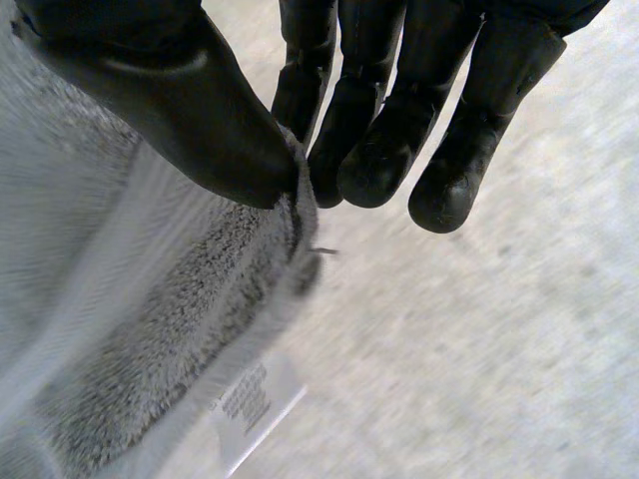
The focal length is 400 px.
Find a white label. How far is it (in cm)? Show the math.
Position in the image: (270, 389)
Edges: (219, 442), (291, 363)
Span in pixels = sqrt((291 - 219)^2 + (442 - 363)^2) = 107 px
True span: about 13.8 cm
Distance from the camera = focal length * true span / span in pixels = 400 * 13.8 / 107 = 51.6 cm
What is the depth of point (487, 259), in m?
0.52
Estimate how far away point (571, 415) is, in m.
0.48
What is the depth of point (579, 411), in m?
0.48
